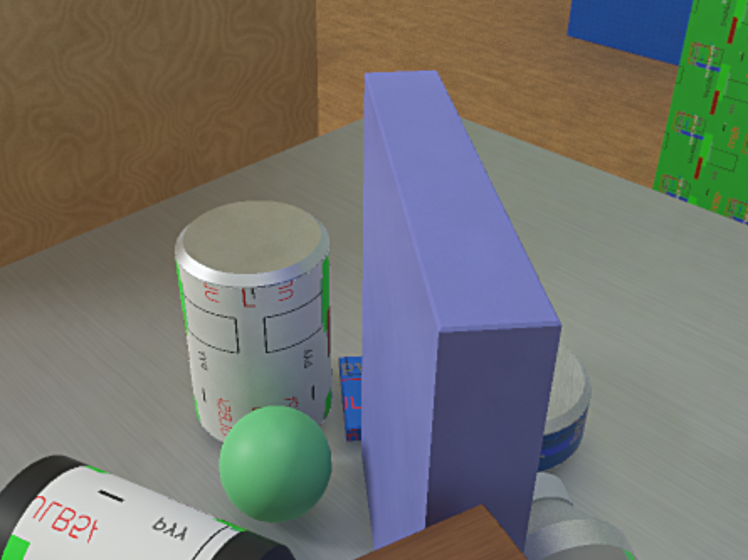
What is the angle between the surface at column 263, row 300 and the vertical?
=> approximately 0°
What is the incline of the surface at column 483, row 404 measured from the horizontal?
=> approximately 90°
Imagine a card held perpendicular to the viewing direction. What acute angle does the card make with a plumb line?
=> approximately 35°
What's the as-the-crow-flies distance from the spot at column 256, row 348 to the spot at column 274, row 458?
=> approximately 5.2 centimetres
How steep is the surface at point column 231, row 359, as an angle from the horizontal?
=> approximately 90°
